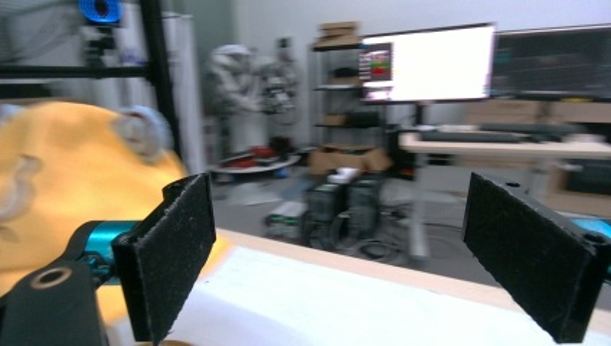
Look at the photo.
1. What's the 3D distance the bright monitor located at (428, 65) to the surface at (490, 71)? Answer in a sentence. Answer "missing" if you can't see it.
The real-world distance between the bright monitor located at (428, 65) and the surface at (490, 71) is approximately 0.30 m.
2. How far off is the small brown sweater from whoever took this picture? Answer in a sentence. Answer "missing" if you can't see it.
missing
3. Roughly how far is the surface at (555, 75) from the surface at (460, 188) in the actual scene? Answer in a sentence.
The surface at (555, 75) and the surface at (460, 188) are 0.70 m apart.
